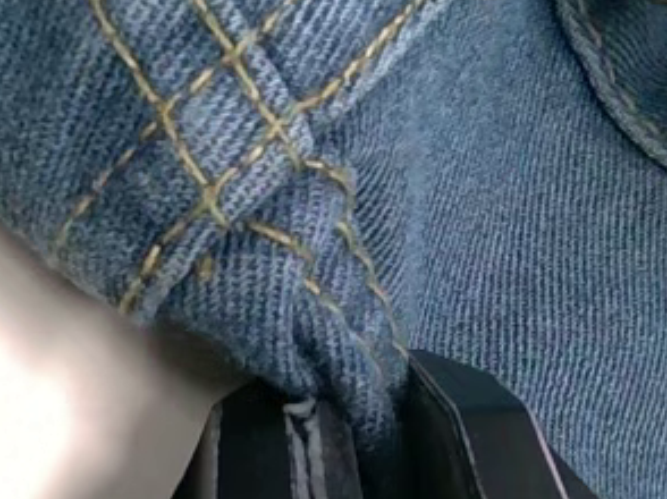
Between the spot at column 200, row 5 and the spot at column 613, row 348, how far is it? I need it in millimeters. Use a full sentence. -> Taking depth into account, the spot at column 613, row 348 and the spot at column 200, row 5 are 65mm apart.
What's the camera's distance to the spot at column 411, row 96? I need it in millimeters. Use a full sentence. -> From the lens, the spot at column 411, row 96 is about 101mm away.
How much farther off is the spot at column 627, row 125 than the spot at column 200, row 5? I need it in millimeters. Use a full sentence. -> Seen from the camera, the spot at column 627, row 125 lies further off than the spot at column 200, row 5 by about 44mm.
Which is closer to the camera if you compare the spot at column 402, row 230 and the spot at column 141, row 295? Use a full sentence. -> Comparing the spot at column 402, row 230 with the spot at column 141, row 295, the nearer to the camera is the spot at column 141, row 295.
